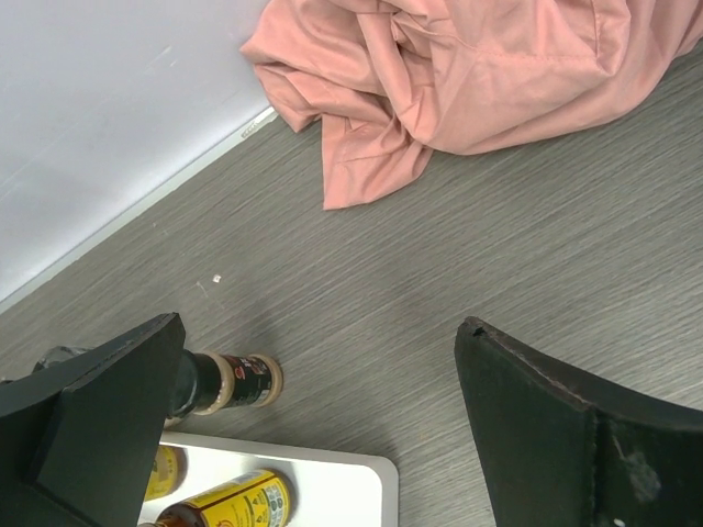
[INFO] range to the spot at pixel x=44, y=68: 32.4 cm.
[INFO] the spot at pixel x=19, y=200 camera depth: 41.4 cm.
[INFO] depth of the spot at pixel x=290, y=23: 34.9 cm.
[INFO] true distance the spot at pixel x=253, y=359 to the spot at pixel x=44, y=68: 25.7 cm.
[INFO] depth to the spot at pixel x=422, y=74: 31.7 cm.
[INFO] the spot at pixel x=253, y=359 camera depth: 34.6 cm.
